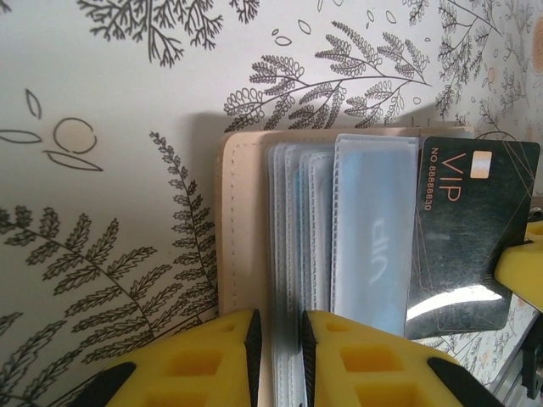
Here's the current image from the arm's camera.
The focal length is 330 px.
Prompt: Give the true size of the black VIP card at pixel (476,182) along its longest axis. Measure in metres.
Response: 0.084

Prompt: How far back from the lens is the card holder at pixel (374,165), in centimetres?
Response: 10.2

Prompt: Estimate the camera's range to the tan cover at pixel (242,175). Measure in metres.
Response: 0.087

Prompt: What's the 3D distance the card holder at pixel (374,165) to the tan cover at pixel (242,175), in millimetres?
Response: 42

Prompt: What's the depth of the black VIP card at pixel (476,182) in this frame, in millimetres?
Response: 133

